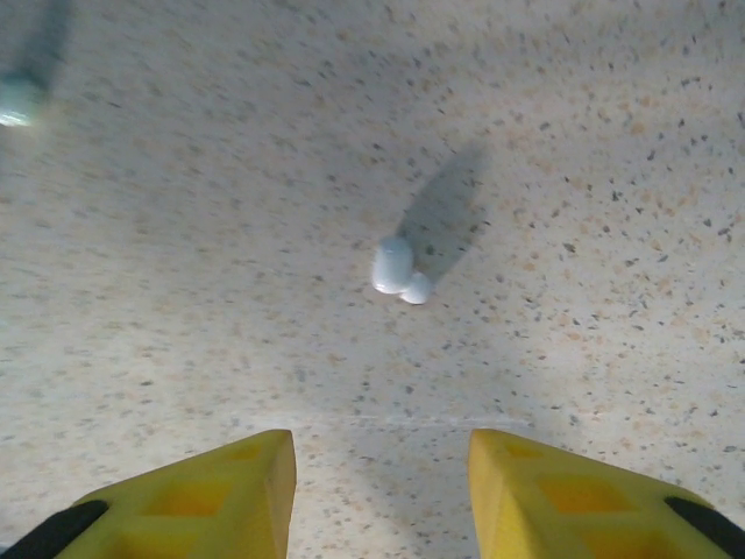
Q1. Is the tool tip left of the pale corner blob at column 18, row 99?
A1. no

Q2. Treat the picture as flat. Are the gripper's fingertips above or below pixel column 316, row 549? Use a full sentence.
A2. In the picture, the gripper's fingertips are above pixel column 316, row 549.

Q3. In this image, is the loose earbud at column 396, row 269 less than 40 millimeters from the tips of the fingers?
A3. no

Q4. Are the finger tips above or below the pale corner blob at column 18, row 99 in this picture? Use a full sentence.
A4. The finger tips appear below the pale corner blob at column 18, row 99 in the picture.

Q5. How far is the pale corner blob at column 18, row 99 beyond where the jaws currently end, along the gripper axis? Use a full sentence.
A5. In the gripper's forward direction, the gap from the tips to the pale corner blob at column 18, row 99 measures 14.0 centimeters.

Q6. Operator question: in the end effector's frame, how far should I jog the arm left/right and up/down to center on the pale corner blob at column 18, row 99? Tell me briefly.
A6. Shift 15.5 centimeters left and 5.8 centimeters up.

